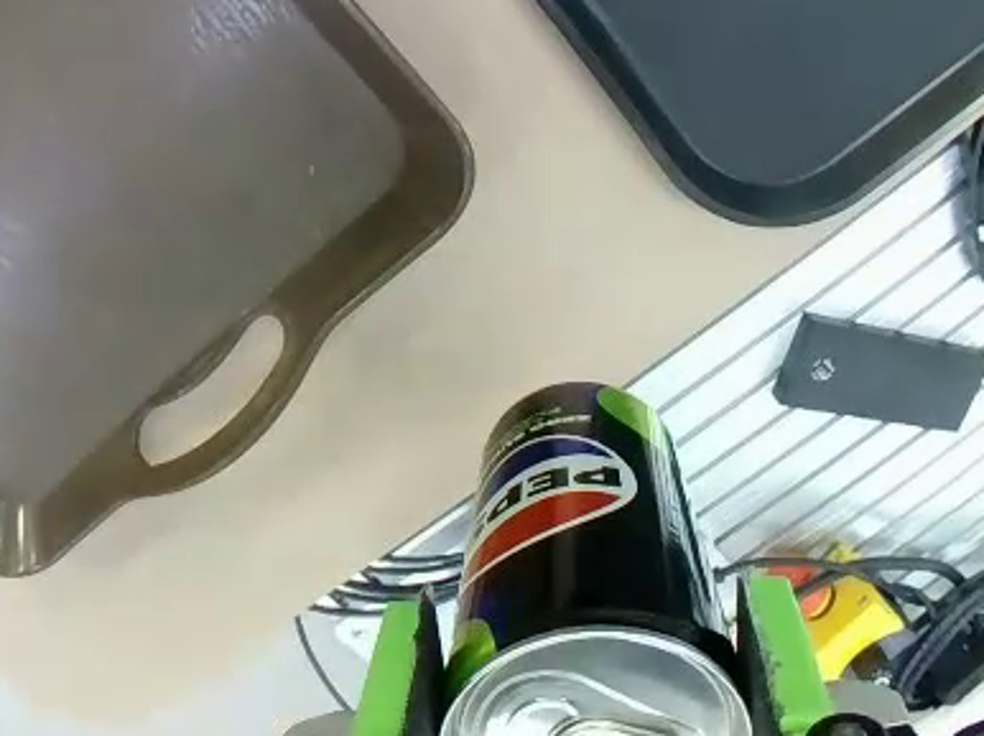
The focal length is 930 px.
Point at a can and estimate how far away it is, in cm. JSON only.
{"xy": [600, 719], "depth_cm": 12.7}
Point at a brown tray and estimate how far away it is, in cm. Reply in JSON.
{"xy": [54, 126], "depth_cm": 29.7}
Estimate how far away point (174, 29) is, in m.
0.29
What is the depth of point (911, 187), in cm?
53.1
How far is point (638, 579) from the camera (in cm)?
13.8
